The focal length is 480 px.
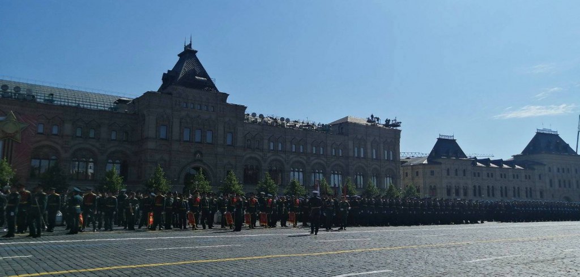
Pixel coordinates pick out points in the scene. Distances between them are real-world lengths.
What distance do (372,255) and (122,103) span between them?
169 ft

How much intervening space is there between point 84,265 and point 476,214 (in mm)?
33795

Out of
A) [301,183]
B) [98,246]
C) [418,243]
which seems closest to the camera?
[98,246]

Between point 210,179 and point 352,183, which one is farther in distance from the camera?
point 352,183

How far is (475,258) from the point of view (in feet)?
42.9

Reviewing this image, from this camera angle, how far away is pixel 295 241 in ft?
57.1

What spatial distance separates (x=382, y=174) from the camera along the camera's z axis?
2958 inches

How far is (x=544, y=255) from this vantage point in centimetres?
1407

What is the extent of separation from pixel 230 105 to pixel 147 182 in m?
15.2

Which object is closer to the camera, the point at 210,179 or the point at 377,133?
the point at 210,179

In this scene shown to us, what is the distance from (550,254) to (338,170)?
55.9 m

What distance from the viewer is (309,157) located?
220 feet

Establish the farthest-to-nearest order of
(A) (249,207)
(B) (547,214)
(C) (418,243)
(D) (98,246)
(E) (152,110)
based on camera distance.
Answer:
(E) (152,110) > (B) (547,214) > (A) (249,207) > (C) (418,243) > (D) (98,246)

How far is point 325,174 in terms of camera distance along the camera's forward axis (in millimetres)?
68312

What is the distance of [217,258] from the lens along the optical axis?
1199cm

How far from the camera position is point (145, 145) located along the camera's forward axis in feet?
174

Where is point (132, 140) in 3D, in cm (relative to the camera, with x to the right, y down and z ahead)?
(-1820, 20, 5531)

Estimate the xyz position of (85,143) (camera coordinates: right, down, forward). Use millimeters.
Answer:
(-22141, 551, 51844)

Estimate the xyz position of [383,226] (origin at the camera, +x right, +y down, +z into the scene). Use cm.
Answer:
(606, 571, 3120)

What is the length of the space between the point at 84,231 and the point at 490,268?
16398 millimetres

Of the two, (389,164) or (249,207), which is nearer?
(249,207)

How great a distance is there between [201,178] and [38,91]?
820 inches

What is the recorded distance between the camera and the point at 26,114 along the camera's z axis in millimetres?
48750
